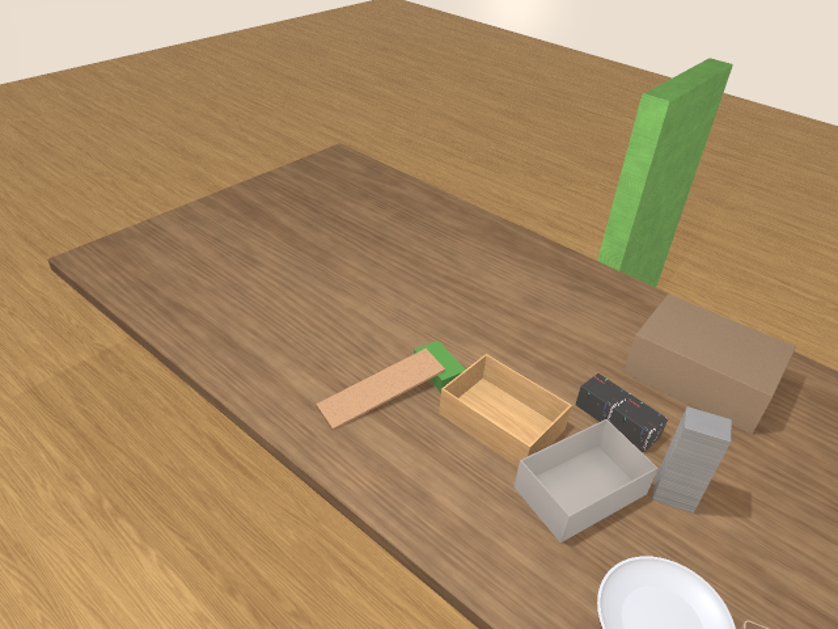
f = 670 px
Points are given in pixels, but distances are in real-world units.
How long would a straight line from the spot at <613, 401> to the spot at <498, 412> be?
Approximately 181 millimetres.

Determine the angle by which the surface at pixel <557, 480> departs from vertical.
Approximately 90 degrees.

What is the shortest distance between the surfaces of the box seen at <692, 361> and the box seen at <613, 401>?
Approximately 81 millimetres.

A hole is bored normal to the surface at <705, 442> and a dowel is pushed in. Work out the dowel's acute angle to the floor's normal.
Approximately 89 degrees.

